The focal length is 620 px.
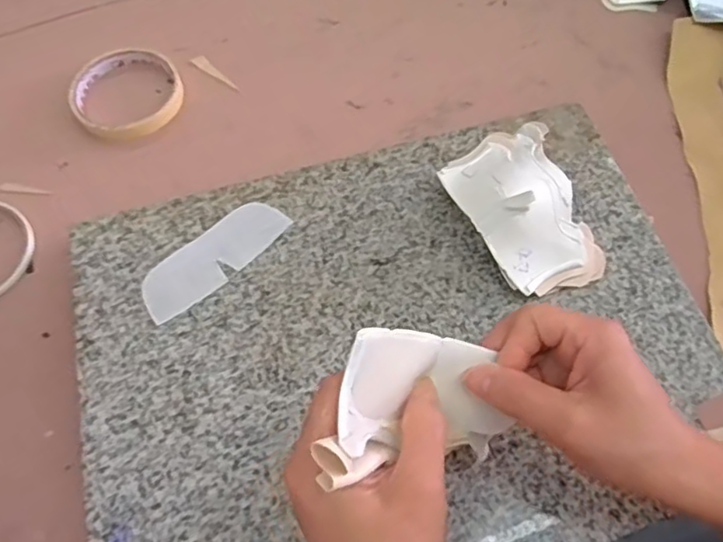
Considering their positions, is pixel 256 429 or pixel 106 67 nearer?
pixel 256 429

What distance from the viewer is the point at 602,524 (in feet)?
1.171

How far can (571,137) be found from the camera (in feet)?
1.532

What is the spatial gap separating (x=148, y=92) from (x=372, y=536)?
41.7 centimetres

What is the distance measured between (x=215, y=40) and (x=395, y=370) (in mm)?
389

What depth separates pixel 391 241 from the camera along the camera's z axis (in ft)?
1.449

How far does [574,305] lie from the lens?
41.1 cm

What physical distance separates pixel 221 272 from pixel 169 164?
0.123 m

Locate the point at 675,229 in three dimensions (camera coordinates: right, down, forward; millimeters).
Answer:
(246, -32, 458)

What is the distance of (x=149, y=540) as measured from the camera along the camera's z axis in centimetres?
37.5

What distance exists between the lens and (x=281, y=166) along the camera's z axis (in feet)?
1.653

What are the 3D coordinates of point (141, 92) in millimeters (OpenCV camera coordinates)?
(-182, -152, 535)

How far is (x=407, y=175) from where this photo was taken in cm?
46.3

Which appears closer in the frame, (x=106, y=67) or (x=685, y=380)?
(x=685, y=380)

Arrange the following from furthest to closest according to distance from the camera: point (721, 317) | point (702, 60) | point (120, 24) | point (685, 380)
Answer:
point (120, 24) > point (702, 60) > point (721, 317) > point (685, 380)

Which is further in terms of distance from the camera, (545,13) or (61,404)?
(545,13)

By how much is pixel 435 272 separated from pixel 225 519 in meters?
0.194

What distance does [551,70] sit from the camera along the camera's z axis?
531 mm

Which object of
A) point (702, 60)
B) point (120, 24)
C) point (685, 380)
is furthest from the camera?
point (120, 24)

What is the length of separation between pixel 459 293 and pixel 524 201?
7.9 centimetres

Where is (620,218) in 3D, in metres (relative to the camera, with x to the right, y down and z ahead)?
(0.192, -0.039, 0.436)

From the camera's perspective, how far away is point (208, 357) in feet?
1.362

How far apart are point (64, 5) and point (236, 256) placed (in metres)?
0.330
